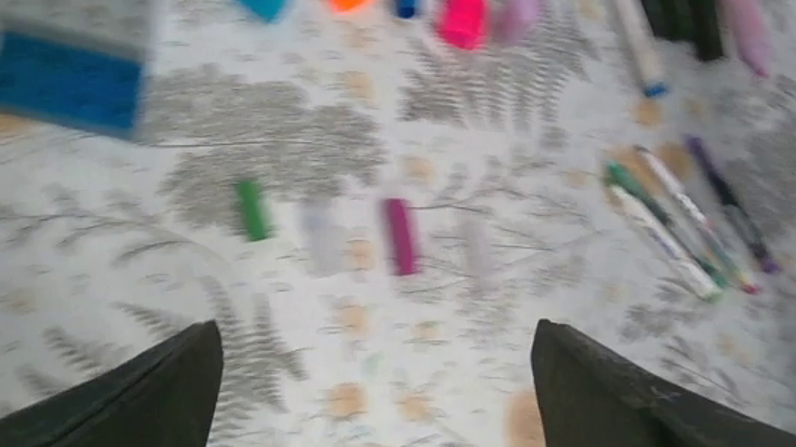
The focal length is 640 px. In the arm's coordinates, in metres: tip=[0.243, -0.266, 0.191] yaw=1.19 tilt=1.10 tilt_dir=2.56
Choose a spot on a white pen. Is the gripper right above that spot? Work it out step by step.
White pen: pixel (697, 280)
Where the gripper would land: (244, 359)
Offset right in the image ≈ 0.291 m
Offset up in the image ≈ 0.054 m
Image right, in the arm's axes = (cos(yaw), sin(yaw)) = (cos(1.19), sin(1.19)) = (0.372, 0.928)
Image up, in the arm's axes = (-sin(yaw), cos(yaw)) = (-0.928, 0.372)
Move = offset right × image right + offset up × image up = 0.291 × (0.372, 0.928) + 0.054 × (-0.928, 0.372) = (0.058, 0.290) m
Goal = tip + move = (0.243, -0.266) + (0.058, 0.290) = (0.301, 0.024) m
Length of the move = √(0.058² + 0.290²) = 0.296 m
Lined up (within 0.02 m)? 0.296 ≥ 0.02, so no
